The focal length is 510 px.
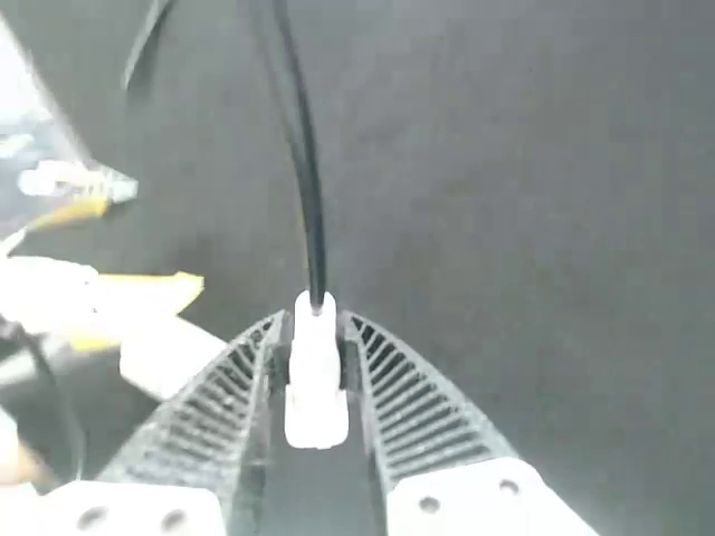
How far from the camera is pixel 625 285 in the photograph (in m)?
0.262

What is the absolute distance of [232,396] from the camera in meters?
0.096

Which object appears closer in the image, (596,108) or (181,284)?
(181,284)

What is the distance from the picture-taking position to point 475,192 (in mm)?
271

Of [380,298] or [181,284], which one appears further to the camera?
[380,298]

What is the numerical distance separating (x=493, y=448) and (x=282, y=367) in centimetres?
5.1

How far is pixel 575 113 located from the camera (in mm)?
285

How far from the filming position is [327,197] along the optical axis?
26.7cm

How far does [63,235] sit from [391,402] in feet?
0.737

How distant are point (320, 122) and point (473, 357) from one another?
0.148 meters

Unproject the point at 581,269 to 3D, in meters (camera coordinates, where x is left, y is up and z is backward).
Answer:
(-0.119, -0.005, -0.264)

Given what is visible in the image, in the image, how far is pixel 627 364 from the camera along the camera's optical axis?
0.253m

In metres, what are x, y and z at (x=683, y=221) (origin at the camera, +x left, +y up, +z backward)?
(-0.177, 0.021, -0.272)

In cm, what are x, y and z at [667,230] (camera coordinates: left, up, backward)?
(-16.8, 1.6, -27.0)

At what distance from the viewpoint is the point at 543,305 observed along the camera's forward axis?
258 mm

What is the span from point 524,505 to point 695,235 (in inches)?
10.07

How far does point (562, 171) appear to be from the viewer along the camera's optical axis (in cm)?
27.6

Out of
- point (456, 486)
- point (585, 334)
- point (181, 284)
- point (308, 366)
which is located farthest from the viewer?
point (585, 334)

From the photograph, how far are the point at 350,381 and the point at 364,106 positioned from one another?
0.196 m

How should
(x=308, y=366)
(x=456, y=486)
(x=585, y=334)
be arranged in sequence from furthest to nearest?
(x=585, y=334), (x=308, y=366), (x=456, y=486)

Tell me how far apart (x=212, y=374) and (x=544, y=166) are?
0.759 ft

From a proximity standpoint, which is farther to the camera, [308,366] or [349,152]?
[349,152]

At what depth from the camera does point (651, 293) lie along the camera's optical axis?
0.262 metres
